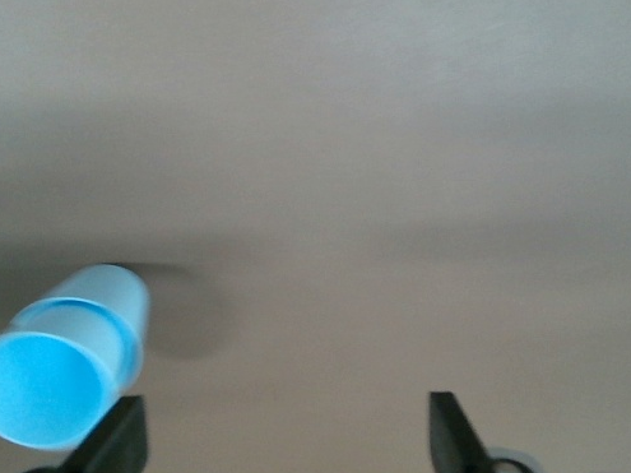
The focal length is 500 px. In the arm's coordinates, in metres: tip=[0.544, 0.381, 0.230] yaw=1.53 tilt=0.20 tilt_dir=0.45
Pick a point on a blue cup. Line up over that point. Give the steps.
Blue cup: pixel (41, 384)
Going straight down, the gripper lands at: (278, 216)
Offset right in the image ≈ -0.139 m
Offset up in the image ≈ -0.062 m
Image right, in the arm's axes = (cos(yaw), sin(yaw)) = (cos(1.53), sin(1.53)) = (0.041, 0.999)
Image up, in the arm's axes = (-sin(yaw), cos(yaw)) = (-0.999, 0.041)
Move = offset right × image right + offset up × image up = -0.139 × (0.041, 0.999) + (-0.062) × (-0.999, 0.041) = (0.056, -0.141) m
Goal = tip + move = (0.544, 0.381) + (0.056, -0.141) = (0.600, 0.240) m
Length of the move = √(0.056² + (-0.141)²) = 0.152 m
Lined up already (within 0.02 m)? 0.152 ≥ 0.02, so no
